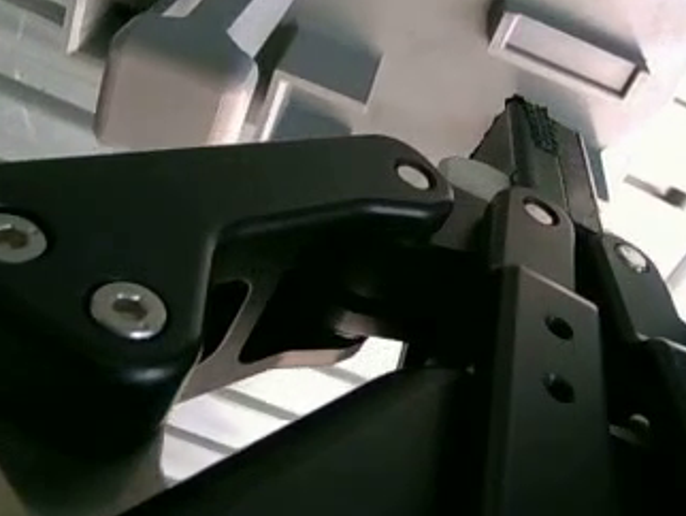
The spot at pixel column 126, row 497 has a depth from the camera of 3 in.
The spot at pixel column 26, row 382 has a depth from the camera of 3 in.
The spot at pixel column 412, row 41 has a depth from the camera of 12 in.
